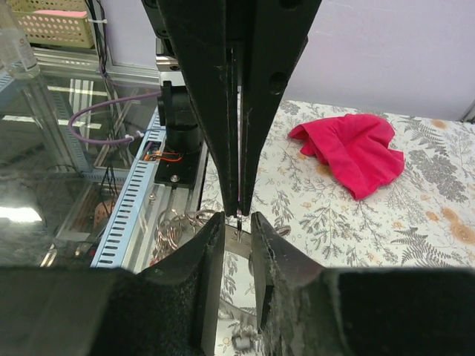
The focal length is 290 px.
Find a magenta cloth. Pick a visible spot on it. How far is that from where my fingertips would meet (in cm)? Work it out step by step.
Where the fingertips would meet: pixel (238, 217), depth ~ 14.9 cm
Magenta cloth: pixel (350, 142), depth ~ 57.9 cm
Forward = object depth - fingertip depth = 57.9 - 14.9 = 43.0 cm
Right of the fingertips ~ 22.1 cm
Down from the fingertips ~ -9.6 cm
Distance = sqrt(forward**2 + right**2 + down**2) = sqrt(43.0**2 + 22.1**2 + (-9.6)**2) = 49.3 cm
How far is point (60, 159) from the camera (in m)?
0.521
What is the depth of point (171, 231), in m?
0.439
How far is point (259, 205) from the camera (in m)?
0.499
